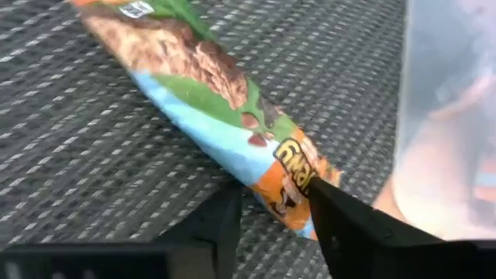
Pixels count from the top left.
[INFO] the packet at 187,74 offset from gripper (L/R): Left: 3 cm.
